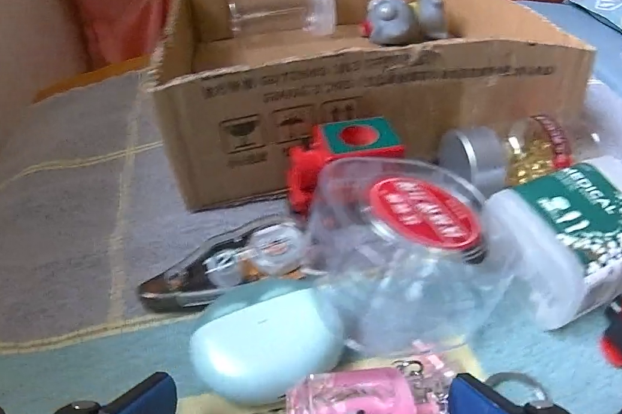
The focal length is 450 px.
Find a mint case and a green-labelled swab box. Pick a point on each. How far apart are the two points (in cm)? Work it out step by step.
Mint case: pixel (264, 344), depth: about 15.3 cm
Green-labelled swab box: pixel (582, 236), depth: about 15.1 cm
Offset in the image plane: about 12.8 cm
Depth offset = 15.3 - 15.1 = 0.2 cm
Straight-line distance = sqrt(offset in the image plane^2 + depth offset^2) = sqrt(12.8^2 + 0.2^2) = 12.8 cm
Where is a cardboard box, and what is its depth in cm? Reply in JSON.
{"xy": [458, 92], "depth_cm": 20.4}
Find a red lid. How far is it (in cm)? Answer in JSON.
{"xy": [425, 212], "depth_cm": 15.4}
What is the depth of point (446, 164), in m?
0.220
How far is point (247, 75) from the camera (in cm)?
17.5
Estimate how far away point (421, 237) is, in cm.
14.2
